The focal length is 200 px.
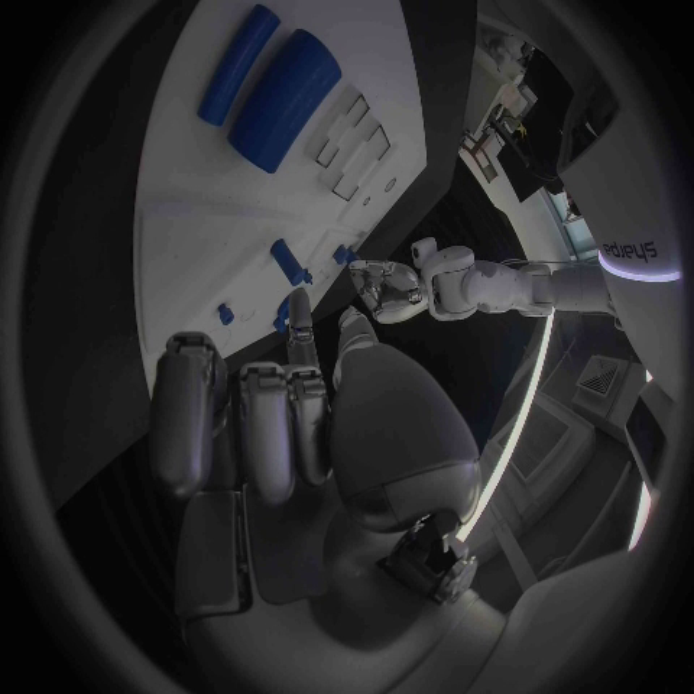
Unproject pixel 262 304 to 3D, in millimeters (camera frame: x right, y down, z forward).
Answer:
(-122, -51, 283)

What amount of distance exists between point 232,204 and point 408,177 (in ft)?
1.06

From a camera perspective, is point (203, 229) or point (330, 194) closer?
point (203, 229)

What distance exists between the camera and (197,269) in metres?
0.13

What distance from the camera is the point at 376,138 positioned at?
148 millimetres

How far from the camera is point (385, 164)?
0.734ft

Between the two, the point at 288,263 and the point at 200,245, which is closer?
the point at 200,245

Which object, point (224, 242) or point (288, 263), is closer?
point (224, 242)

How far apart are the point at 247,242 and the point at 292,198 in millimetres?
57

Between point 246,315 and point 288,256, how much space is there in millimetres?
123

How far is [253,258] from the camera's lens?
7.22 inches

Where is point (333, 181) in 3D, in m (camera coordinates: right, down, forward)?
(-0.009, -0.132, 0.169)

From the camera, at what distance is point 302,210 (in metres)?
0.20

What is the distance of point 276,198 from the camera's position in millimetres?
157

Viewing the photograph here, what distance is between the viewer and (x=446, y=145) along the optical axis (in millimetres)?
277

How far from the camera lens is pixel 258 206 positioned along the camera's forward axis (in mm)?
147

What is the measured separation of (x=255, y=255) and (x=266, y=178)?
68 mm

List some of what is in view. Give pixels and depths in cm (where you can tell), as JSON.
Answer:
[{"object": "cylinder", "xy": [288, 101]}, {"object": "blue peg", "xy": [289, 263], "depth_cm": 19.0}]
